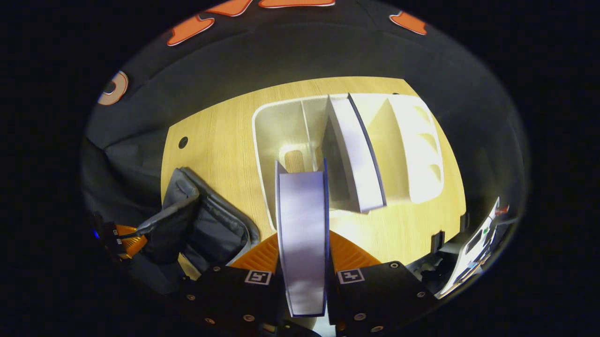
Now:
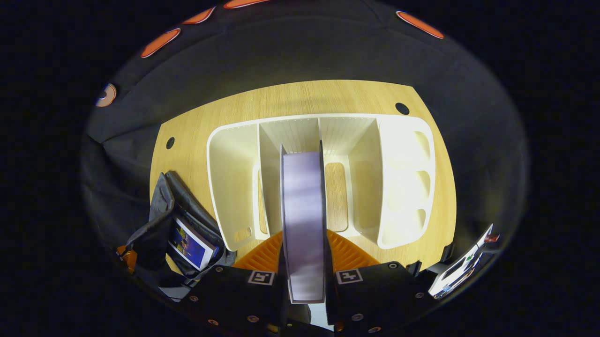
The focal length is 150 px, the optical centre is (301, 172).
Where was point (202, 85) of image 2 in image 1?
[219, 83]
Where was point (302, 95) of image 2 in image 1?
[312, 90]
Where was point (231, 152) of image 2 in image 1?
[265, 133]
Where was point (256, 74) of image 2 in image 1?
[270, 73]
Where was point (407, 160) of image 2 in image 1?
[409, 128]
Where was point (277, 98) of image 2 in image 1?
[290, 94]
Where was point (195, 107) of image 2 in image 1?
[208, 107]
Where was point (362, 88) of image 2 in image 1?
[362, 83]
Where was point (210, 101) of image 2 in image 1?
[224, 100]
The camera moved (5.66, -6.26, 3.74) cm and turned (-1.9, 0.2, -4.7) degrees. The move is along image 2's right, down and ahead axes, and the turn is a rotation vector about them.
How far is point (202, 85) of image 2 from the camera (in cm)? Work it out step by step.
Match in image 1: (219, 83)
Lens distortion: too large to triangulate
Depth ≈ 29.8 cm
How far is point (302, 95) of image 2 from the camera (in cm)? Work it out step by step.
Match in image 1: (312, 90)
Lens distortion: too large to triangulate
Depth ≈ 37.8 cm
